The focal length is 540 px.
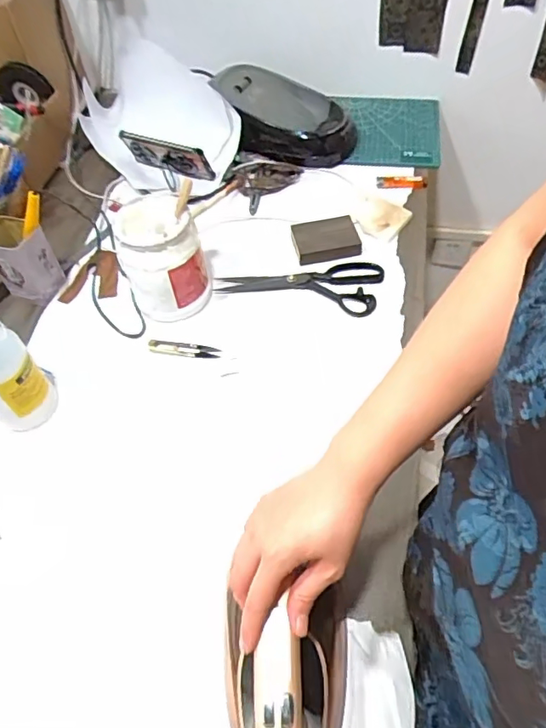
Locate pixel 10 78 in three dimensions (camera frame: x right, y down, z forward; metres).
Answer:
(-0.509, -0.553, 1.042)

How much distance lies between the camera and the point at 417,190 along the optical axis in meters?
0.99

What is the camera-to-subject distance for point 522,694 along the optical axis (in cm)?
22.9

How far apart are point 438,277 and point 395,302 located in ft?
2.62

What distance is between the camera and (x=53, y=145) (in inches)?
42.04

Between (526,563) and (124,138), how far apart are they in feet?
3.47

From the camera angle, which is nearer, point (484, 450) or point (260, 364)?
point (484, 450)

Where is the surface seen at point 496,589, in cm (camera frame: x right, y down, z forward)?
(10.6, 10.7, 25.5)

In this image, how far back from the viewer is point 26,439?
715 mm

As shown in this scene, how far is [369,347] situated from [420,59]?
0.80 metres

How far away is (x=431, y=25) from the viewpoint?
3.727ft

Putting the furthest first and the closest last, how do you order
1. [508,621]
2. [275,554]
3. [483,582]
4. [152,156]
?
[152,156], [275,554], [483,582], [508,621]

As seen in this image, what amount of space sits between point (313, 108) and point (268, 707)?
107.7 centimetres

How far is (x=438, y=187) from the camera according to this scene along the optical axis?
4.418 ft

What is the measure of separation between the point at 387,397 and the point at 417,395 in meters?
0.02

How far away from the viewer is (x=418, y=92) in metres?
1.25

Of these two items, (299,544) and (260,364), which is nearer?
(299,544)

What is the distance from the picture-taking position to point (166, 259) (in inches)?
29.09

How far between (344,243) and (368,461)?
0.55 meters

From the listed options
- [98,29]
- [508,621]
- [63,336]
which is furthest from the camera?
[98,29]

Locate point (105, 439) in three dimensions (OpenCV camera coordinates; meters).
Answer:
(-0.226, 0.101, 0.724)

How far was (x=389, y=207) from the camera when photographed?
0.95 m

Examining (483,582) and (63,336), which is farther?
(63,336)
